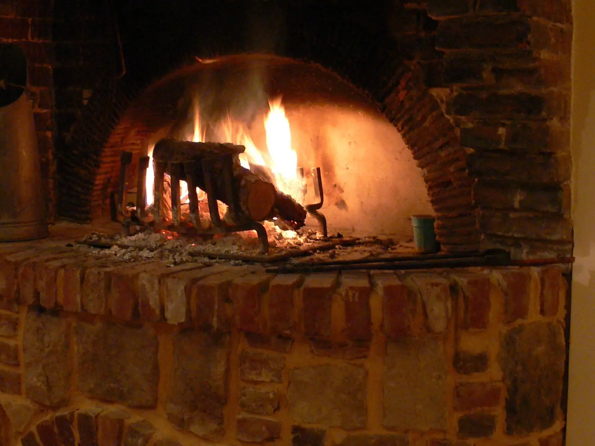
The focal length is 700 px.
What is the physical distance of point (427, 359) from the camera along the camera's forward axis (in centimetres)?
190

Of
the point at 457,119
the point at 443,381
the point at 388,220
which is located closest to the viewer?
the point at 443,381

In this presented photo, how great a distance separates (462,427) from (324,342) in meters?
0.44

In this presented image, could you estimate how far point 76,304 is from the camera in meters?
2.12

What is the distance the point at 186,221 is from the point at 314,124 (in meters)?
0.74

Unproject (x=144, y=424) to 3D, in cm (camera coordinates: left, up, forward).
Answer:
(47, -61, 212)

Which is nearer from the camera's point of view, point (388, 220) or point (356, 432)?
point (356, 432)

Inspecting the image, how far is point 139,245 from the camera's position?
8.10 feet

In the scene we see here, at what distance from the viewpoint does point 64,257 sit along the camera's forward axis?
2291 mm

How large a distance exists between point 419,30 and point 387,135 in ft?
1.56

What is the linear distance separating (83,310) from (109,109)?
1.17 m

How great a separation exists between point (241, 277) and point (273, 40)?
107 centimetres

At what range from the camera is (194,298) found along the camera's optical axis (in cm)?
195

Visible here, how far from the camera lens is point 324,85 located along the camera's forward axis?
280 centimetres

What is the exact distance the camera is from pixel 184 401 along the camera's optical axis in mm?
2054

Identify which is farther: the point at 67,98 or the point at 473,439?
the point at 67,98

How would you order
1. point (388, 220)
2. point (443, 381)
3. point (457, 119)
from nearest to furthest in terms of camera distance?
point (443, 381) < point (457, 119) < point (388, 220)

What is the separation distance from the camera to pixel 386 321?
1.85 m

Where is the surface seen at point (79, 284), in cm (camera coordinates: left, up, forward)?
(66, -19, 211)

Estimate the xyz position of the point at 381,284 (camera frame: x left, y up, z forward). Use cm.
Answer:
(-22, -16, 187)

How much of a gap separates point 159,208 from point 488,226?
1.17 meters

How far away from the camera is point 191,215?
249 cm

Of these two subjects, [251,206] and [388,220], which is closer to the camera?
[251,206]
